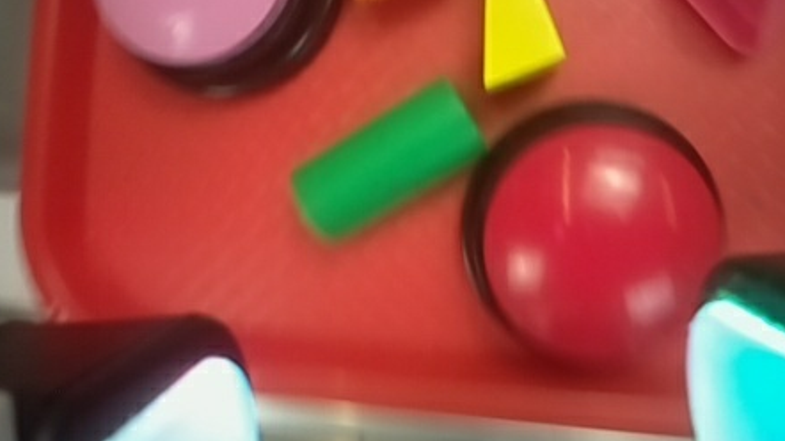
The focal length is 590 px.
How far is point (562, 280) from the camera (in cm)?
17.2
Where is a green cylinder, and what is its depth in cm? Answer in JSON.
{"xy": [425, 139], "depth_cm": 18.3}
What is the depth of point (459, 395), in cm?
19.6
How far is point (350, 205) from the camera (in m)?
0.184
